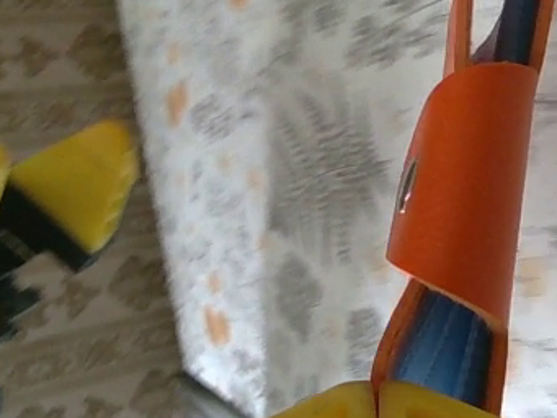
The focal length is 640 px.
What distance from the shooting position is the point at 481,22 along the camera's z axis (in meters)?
0.207

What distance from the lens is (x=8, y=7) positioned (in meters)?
0.762

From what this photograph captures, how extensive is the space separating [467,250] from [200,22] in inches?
16.61

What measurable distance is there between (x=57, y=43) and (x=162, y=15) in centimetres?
26.1

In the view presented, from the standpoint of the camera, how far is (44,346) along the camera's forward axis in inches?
30.31

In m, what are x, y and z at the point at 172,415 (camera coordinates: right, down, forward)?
(-0.127, 0.252, 0.820)

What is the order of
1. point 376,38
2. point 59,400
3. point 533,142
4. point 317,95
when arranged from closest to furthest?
point 533,142 < point 376,38 < point 317,95 < point 59,400

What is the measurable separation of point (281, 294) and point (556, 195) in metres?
0.260

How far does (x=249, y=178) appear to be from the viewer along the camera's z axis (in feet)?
1.461

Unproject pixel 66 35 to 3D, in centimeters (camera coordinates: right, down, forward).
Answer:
(-24.9, -20.7, 78.3)

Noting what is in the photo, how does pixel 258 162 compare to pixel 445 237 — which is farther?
pixel 258 162

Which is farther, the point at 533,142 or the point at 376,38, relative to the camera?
the point at 376,38

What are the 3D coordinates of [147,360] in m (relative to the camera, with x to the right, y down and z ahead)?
(-0.155, 0.181, 0.811)

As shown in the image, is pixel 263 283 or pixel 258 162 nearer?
pixel 258 162

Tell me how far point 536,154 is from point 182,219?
0.482 m

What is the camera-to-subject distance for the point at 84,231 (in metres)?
0.322

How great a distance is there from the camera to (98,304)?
792 millimetres

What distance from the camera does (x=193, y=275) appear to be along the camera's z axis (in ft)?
2.109

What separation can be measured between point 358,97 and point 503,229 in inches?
7.98

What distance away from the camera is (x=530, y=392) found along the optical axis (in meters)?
0.221

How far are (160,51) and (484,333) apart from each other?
21.56 inches

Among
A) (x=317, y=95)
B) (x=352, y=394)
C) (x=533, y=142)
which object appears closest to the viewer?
(x=352, y=394)

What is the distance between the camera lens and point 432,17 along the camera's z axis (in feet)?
0.758
